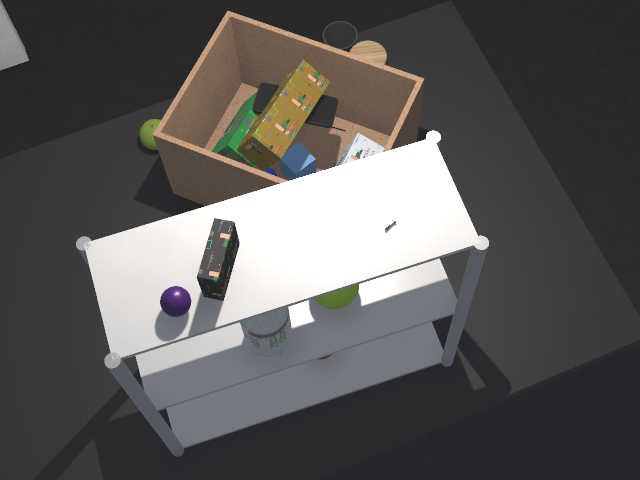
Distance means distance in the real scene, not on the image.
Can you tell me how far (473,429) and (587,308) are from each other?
2.369ft

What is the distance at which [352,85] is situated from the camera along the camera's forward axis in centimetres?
181.7

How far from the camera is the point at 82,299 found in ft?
5.867

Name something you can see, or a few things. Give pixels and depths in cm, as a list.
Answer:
- cube (297,162): 183.9 cm
- ball (175,301): 119.6 cm

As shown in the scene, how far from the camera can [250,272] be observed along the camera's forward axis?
125.2 cm

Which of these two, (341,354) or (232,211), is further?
(341,354)

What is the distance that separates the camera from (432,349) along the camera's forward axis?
171.6cm

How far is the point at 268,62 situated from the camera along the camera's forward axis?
6.147 feet

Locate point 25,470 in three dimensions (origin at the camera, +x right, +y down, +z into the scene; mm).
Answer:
(-515, 403, 1652)

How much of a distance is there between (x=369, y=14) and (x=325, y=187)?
1760 mm

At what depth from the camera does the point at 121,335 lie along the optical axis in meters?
1.219

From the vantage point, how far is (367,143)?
180.3 centimetres

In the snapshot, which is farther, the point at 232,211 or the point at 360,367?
the point at 360,367

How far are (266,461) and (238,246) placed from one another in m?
0.537

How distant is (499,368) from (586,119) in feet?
4.201

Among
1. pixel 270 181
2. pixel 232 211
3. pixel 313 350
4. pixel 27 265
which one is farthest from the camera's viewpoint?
pixel 27 265

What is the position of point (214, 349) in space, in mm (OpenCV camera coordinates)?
(-164, 170, 1468)

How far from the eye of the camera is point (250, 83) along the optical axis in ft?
6.476
